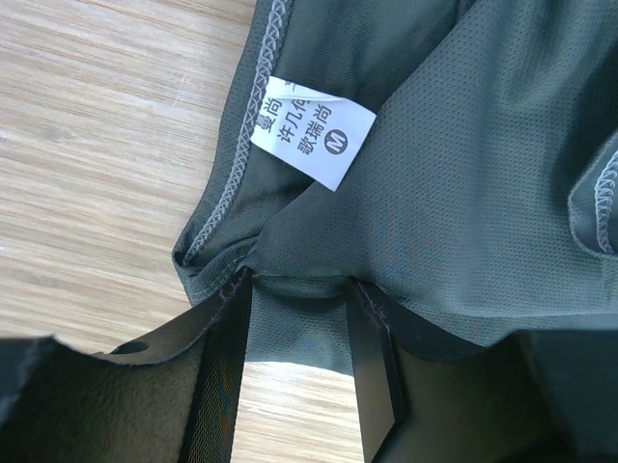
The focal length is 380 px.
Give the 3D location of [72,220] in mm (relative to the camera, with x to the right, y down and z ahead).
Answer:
(-93, -5, 147)

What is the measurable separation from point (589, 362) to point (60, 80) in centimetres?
15.2

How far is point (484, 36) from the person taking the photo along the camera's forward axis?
10.6 cm

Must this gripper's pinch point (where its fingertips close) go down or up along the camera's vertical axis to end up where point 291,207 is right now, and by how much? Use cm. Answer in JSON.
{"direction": "up", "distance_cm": 2.7}

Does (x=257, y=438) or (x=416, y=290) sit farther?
(x=257, y=438)

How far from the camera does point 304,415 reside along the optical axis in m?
0.195

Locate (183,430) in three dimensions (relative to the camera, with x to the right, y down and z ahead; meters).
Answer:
(-0.022, 0.034, 0.065)

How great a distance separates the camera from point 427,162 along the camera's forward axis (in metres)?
0.122

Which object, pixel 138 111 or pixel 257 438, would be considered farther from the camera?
pixel 257 438

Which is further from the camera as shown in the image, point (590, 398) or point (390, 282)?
point (390, 282)

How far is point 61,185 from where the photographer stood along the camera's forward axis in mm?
140

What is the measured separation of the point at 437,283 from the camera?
0.137 metres

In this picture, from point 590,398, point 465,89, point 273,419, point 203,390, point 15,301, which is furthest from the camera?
point 273,419

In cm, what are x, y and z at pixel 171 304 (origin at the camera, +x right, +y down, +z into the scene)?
(-6.0, 3.1, 16.4)

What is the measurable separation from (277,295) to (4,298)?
0.125 metres

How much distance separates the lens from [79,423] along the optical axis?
0.130 feet

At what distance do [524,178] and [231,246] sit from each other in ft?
0.347

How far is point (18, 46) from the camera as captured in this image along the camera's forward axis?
118 mm

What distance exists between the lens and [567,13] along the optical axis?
0.336 feet

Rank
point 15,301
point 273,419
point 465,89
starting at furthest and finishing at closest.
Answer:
point 273,419 > point 15,301 > point 465,89

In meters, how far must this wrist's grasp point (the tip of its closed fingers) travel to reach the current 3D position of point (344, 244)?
0.026

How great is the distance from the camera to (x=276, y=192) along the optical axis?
0.137 m

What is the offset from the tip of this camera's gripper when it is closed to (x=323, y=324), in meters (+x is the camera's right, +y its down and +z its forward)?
(0.009, 0.018, 0.002)

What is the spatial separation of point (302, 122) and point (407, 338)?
7.2 cm

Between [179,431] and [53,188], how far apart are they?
0.389 feet

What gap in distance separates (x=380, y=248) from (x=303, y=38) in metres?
0.072

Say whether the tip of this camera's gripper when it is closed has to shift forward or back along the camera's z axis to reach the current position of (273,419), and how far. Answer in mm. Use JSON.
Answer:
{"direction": "forward", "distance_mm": 49}
